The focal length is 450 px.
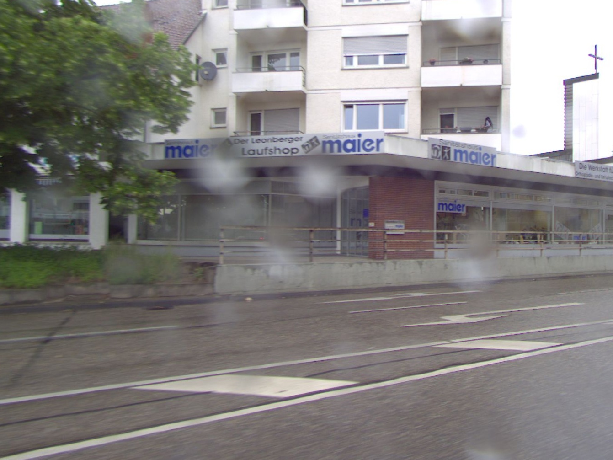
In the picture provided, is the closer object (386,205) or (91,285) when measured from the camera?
(91,285)

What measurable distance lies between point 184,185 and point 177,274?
20.4 feet

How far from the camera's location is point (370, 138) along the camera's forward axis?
13222 mm

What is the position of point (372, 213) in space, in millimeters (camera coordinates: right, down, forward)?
(2194, -536, 14797)

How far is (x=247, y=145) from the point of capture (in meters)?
14.4

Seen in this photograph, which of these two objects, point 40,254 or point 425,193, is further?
point 425,193

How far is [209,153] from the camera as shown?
14.9 metres

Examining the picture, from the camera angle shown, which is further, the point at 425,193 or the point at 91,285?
the point at 425,193

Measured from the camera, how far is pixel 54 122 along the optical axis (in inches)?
418

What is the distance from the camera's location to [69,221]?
23595 millimetres

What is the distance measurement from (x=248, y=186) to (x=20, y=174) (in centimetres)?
683

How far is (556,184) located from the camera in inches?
734

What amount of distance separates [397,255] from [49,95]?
34.4 feet

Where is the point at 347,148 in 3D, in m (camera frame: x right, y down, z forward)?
(1.23, -2.35, 13.38)

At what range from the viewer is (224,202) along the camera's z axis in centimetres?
1679

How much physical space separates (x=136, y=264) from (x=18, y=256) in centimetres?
258

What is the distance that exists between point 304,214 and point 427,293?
574 cm

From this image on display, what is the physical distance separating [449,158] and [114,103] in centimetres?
969

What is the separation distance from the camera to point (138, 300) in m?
9.92

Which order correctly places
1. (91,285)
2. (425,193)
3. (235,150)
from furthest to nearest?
(425,193) > (235,150) > (91,285)

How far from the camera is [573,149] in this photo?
45.4 metres

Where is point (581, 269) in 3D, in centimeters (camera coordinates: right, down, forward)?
(1083, 148, 1677)

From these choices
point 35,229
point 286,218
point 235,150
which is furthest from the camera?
point 35,229
